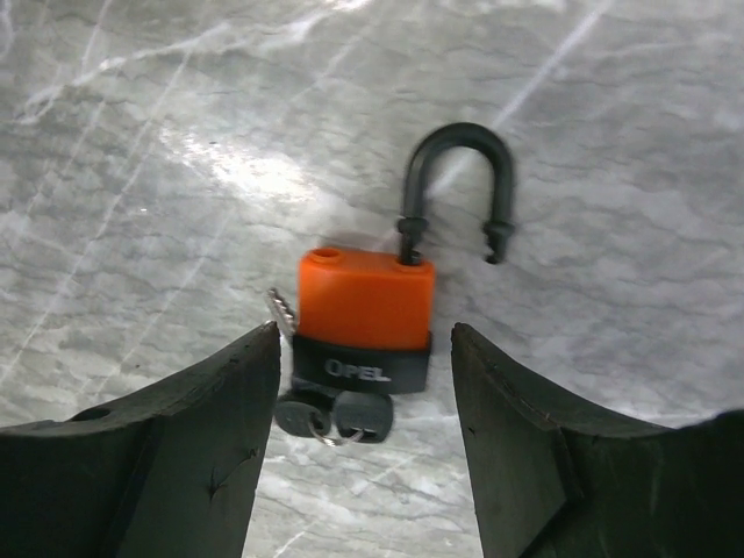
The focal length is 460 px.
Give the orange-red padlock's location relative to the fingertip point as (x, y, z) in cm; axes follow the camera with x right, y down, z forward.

0.0, 0.1, -0.6

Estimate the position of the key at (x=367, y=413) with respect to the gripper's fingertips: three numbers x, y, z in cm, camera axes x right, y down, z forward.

0.1, 3.1, 1.7

